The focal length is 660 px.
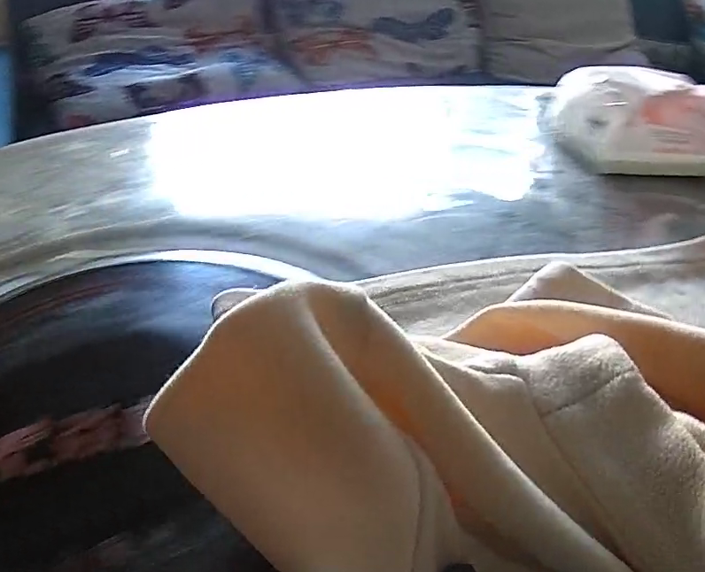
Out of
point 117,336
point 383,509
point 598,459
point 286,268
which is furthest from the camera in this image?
point 286,268

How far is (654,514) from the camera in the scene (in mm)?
143

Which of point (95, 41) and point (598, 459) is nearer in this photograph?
point (598, 459)

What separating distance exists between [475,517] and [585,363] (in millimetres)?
54

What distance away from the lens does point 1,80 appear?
4.220 ft

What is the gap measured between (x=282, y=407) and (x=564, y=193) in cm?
31.2

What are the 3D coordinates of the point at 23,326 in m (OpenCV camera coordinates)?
(-0.149, 0.012, 0.273)

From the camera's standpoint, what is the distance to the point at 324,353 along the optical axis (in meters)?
0.135

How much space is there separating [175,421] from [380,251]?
20.4 centimetres

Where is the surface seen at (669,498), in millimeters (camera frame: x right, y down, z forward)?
(78, 50, 142)

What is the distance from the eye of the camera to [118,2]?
59.15 inches

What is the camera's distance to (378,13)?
1.730 meters

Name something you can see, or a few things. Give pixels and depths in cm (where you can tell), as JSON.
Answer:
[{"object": "round glass-topped table", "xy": [292, 173]}, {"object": "black hob disc", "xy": [27, 474], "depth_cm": 20.4}, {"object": "cream fleece garment", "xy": [558, 438], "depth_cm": 15.7}]

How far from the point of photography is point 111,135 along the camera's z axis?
0.462 metres

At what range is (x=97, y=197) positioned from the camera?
376 millimetres

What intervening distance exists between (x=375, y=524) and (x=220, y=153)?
0.342m

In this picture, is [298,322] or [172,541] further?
[172,541]

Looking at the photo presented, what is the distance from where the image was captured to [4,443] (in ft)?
0.707
